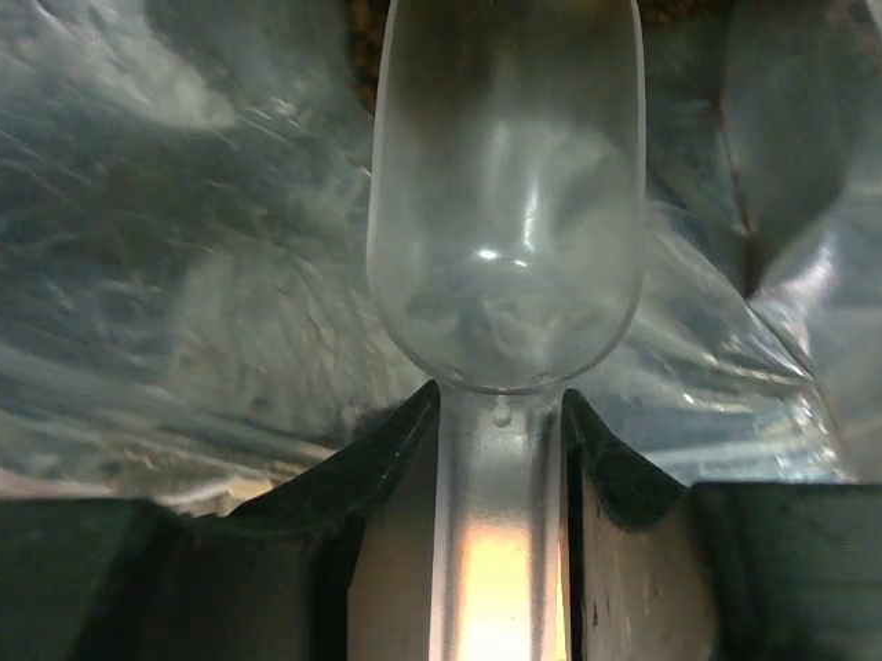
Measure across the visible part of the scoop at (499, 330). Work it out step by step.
True span ≈ 5.4 cm
Edge pixels: (387, 330), (624, 330)
Span in pixels = 624 - 387 = 237 px
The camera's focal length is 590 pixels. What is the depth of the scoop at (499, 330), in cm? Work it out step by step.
Distance from the camera = focal length * true span / span in pixels = 590 * 5.4 / 237 = 13.4 cm
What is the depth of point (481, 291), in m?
0.135
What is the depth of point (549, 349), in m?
0.135
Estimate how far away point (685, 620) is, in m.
0.042
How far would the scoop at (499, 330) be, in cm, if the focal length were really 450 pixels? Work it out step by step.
Distance from the camera = focal length * true span / span in pixels = 450 * 5.4 / 237 = 10.3 cm
